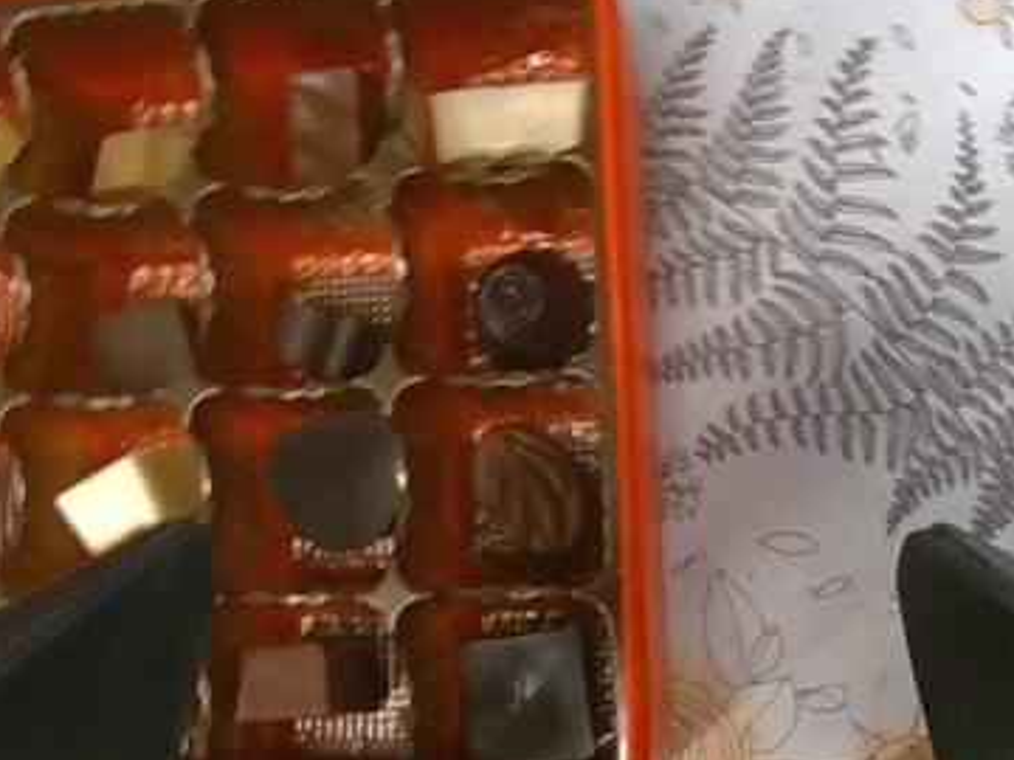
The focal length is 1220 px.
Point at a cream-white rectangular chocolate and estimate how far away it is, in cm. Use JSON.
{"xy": [139, 161], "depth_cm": 28.5}
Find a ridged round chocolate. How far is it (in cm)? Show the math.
Pixel: (536, 488)
Opposite edges: (536, 429), (536, 553)
Size in the image = 553 - 429 = 124 px
Real size ≈ 2.7 cm
Distance = focal length * real size / size in the image = 1220 * 2.7 / 124 = 26.6 cm
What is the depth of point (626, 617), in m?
0.221
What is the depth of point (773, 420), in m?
0.280
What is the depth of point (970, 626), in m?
0.124
